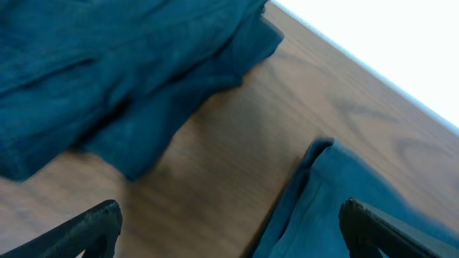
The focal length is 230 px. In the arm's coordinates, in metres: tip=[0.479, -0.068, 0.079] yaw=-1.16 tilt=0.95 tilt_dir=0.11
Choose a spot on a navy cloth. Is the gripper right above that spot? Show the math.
Navy cloth: pixel (115, 64)
Spot straight below the gripper: (183, 221)
Error right in the image: about -0.057 m
Error up in the image: about 0.072 m
Image right, in the arm's axes = (cos(yaw), sin(yaw)) = (cos(-1.16), sin(-1.16)) = (0.399, -0.917)
Image up, in the arm's axes = (-sin(yaw), cos(yaw)) = (0.917, 0.399)
Move = error right * image right + error up * image up = -0.057 * (0.399, -0.917) + 0.072 * (0.917, 0.399) = (0.043, 0.081) m
Target = tip + move = (0.479, -0.068) + (0.043, 0.081) = (0.522, 0.013) m
Distance to move = sqrt(0.043^2 + 0.081^2) = 0.092 m
Lined up (within 0.02 m)? 0.092 >= 0.02, so no
